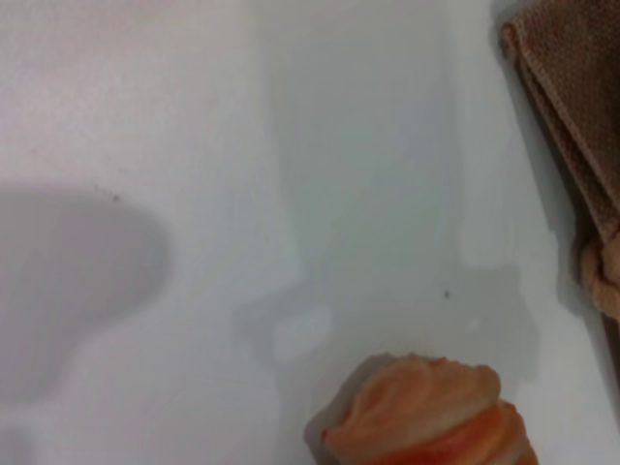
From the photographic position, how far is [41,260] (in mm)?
127

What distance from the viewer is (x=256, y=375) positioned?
0.16 meters

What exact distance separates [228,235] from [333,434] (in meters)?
0.06

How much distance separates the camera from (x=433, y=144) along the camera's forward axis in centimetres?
17.8

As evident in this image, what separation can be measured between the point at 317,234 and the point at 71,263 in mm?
63

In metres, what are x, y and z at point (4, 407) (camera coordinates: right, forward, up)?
(-0.067, 0.126, -0.037)

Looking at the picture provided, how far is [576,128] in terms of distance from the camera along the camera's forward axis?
188mm

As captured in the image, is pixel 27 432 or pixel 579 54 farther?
pixel 579 54

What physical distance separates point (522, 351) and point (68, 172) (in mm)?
160

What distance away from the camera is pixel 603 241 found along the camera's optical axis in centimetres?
20.4

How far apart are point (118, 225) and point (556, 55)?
0.14 metres

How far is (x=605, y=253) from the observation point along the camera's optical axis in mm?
203

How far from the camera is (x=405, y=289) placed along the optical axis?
0.587ft

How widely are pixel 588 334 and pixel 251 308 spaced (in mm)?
143

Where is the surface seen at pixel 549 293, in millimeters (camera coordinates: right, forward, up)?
(84, 213, -21)

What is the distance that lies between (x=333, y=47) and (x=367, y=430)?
103mm

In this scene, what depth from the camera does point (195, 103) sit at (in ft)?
0.46

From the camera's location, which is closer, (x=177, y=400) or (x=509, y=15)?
(x=177, y=400)

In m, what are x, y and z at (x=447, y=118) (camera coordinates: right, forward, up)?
(0.040, 0.180, 0.035)

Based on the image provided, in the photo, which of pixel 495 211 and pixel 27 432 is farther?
pixel 495 211

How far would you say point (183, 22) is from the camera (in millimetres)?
137
